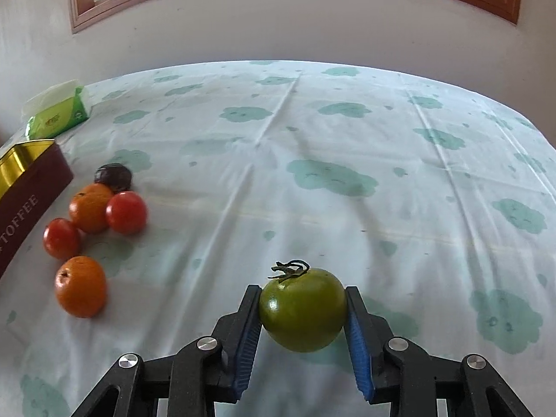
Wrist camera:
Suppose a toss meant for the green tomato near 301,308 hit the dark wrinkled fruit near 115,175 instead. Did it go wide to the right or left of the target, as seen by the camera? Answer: left
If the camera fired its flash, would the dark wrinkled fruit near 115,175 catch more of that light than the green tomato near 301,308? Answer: no
